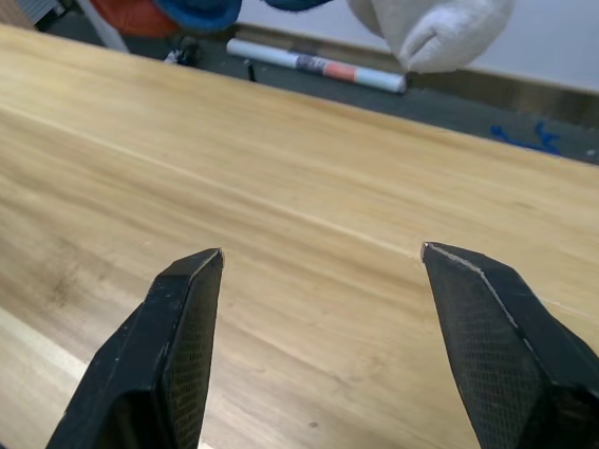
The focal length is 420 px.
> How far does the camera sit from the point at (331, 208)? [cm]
about 31.9 cm
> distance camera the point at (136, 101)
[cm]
about 40.1 cm
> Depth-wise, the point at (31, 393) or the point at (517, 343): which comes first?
the point at (517, 343)
